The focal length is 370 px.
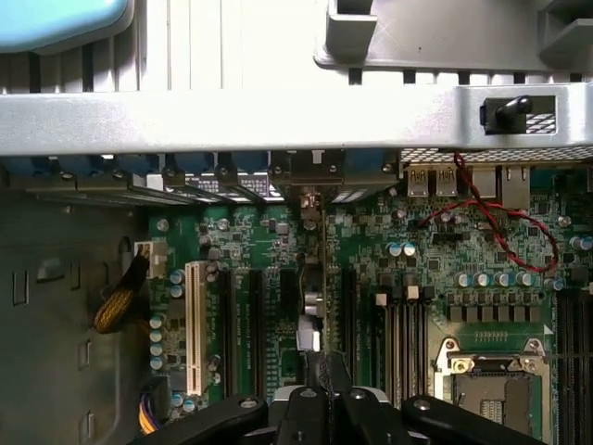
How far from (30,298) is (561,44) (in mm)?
340

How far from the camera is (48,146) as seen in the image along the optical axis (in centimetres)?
9.8

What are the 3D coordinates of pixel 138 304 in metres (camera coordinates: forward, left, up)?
(0.241, 0.104, -0.052)

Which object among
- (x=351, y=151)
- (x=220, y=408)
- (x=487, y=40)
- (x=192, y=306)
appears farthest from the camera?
(x=487, y=40)

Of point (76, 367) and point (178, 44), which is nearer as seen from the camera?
point (76, 367)

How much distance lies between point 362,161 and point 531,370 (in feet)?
0.682

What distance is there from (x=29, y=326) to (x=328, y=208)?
0.175m

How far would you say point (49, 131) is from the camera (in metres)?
0.098

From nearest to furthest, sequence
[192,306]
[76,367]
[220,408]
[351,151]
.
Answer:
[220,408]
[351,151]
[76,367]
[192,306]

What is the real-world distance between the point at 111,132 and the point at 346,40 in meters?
0.195

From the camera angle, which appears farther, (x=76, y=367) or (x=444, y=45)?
(x=444, y=45)

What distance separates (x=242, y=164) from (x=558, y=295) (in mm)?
235

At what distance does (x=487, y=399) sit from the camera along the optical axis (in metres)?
0.243

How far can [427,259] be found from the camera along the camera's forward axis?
24.6 cm

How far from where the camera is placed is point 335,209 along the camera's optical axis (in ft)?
0.814

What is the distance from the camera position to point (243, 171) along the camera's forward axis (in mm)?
145

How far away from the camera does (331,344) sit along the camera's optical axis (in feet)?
0.811

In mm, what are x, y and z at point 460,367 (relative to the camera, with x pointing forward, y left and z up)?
(241, -110, -94)

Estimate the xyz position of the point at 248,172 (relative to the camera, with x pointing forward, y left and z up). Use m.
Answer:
(0.133, 0.017, 0.020)

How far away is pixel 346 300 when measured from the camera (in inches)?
9.43

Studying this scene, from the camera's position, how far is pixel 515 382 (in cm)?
24.2

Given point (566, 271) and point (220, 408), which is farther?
point (566, 271)

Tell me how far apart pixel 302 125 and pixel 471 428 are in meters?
0.086
